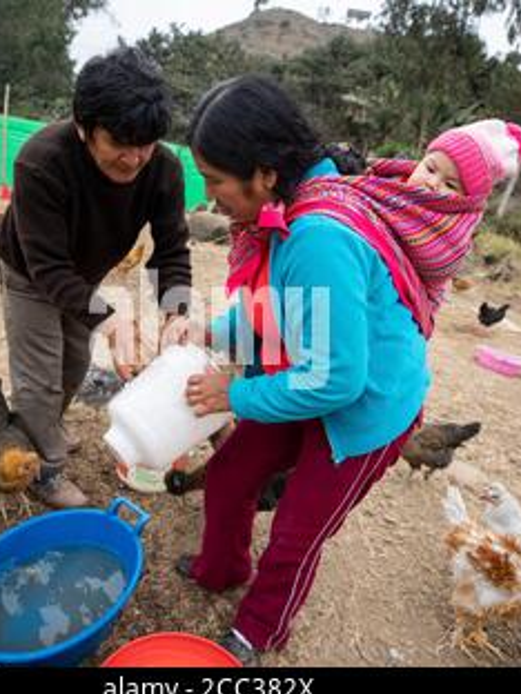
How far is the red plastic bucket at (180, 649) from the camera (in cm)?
143.3
